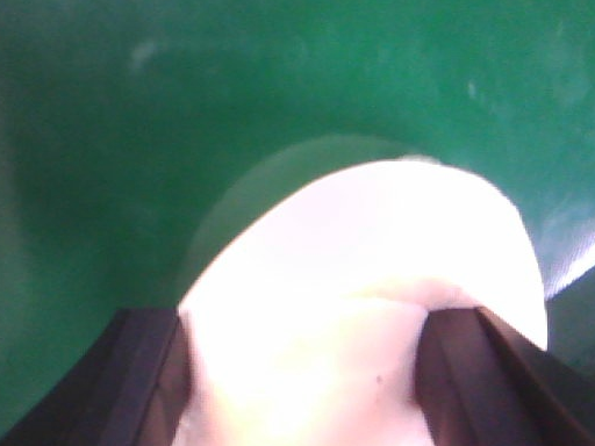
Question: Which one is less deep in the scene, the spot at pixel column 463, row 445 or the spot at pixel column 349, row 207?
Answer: The spot at pixel column 463, row 445

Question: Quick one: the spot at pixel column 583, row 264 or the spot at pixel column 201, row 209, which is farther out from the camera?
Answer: The spot at pixel column 583, row 264

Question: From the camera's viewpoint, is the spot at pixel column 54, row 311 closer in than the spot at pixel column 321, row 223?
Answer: No

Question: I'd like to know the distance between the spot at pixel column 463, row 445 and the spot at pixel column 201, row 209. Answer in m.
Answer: About 0.08 m

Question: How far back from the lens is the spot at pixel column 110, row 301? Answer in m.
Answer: About 0.14 m

